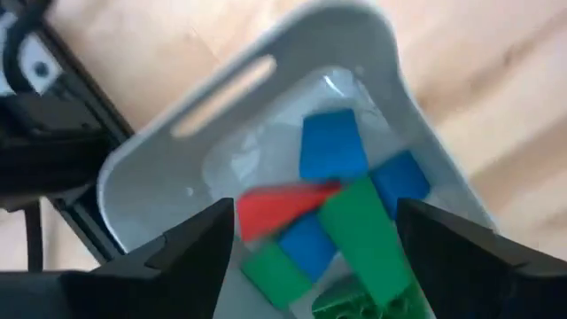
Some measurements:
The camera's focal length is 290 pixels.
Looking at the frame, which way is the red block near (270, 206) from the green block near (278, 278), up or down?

Up.

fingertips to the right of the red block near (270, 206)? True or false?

True.

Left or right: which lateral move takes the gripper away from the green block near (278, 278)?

Right.

